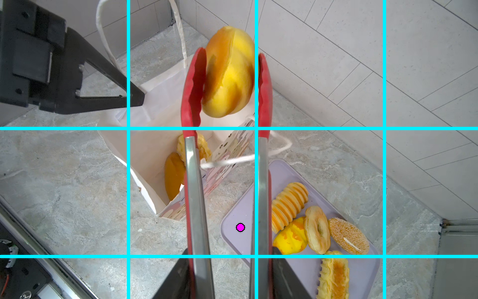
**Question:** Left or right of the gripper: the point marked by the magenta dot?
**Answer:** right

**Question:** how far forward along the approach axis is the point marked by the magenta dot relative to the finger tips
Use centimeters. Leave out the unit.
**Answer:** 24.6

